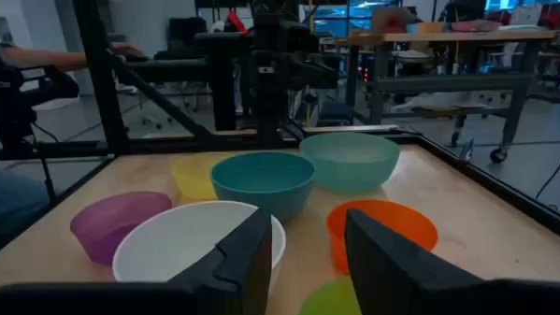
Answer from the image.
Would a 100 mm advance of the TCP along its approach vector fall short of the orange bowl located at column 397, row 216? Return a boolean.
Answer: true
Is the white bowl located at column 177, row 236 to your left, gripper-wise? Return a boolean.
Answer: true
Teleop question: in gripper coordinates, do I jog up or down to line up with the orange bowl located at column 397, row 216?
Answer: down
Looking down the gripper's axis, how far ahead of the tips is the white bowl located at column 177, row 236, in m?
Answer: 0.19
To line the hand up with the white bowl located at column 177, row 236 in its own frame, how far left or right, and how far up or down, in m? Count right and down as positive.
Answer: (-0.12, 0.13)
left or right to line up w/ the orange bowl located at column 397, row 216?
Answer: right
